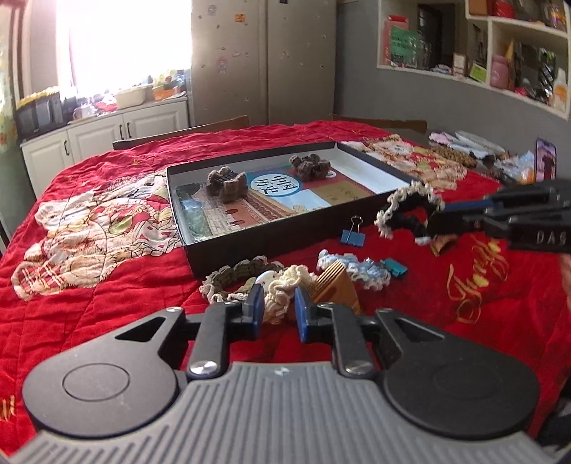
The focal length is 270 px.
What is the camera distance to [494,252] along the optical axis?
257mm

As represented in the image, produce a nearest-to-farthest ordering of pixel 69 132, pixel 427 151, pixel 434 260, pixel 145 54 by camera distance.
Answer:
1. pixel 434 260
2. pixel 427 151
3. pixel 69 132
4. pixel 145 54

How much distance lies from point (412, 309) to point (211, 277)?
17.6 centimetres

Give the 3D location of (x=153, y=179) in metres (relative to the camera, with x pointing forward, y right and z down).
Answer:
(0.439, -0.235, -0.087)

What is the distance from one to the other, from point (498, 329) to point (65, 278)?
44.7 cm

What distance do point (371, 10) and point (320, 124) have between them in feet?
3.602

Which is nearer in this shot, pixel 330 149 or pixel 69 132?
pixel 330 149

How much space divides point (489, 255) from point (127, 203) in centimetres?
51.4

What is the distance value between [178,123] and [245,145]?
133.5 centimetres

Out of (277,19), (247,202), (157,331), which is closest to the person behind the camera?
(157,331)

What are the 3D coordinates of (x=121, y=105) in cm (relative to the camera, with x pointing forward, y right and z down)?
(147.8, -113.3, -85.5)

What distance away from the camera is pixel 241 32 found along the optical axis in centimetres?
118.0

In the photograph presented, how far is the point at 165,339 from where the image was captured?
0.070 metres

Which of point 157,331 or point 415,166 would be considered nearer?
point 157,331

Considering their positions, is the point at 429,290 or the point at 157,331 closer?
the point at 157,331

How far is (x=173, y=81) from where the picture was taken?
1608mm

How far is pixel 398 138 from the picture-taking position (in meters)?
0.653

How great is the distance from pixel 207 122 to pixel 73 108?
1.170 metres

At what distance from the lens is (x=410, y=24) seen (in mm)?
1057

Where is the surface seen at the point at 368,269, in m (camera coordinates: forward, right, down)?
(0.201, 0.068, 0.034)

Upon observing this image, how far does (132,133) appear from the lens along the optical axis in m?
1.532

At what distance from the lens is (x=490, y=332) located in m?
0.171

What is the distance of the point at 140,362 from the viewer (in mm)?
56
